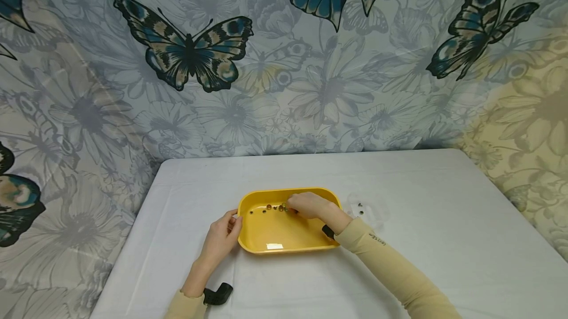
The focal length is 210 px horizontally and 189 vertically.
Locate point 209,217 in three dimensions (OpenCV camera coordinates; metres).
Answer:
(-0.179, 0.169, 0.546)

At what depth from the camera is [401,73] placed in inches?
18.11

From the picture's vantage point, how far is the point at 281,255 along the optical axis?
0.473 metres

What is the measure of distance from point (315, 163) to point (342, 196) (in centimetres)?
14.3

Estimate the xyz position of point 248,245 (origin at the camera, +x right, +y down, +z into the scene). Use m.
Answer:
(-0.068, 0.225, 0.485)

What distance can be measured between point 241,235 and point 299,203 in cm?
17.2

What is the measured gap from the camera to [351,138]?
2.081 feet

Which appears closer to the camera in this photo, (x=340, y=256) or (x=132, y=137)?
(x=340, y=256)

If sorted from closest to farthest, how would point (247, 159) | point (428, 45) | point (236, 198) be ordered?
point (428, 45) → point (236, 198) → point (247, 159)

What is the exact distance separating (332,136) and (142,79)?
0.522 m

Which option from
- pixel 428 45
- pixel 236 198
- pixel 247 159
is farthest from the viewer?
pixel 247 159

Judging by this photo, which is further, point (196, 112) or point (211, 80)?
point (196, 112)

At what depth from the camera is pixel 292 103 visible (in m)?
0.565

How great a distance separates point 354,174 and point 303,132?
0.681 feet

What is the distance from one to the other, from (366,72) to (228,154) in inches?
18.45

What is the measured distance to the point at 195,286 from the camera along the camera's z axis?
37.4 cm

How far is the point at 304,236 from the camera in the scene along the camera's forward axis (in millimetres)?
502

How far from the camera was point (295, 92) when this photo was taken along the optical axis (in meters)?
0.534

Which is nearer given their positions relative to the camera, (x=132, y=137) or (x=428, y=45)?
(x=428, y=45)

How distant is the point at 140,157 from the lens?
0.623 meters

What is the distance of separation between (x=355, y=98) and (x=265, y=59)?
244 mm

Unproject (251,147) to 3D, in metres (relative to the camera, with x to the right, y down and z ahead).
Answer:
(-0.086, -0.043, 0.683)

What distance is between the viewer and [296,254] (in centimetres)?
47.5
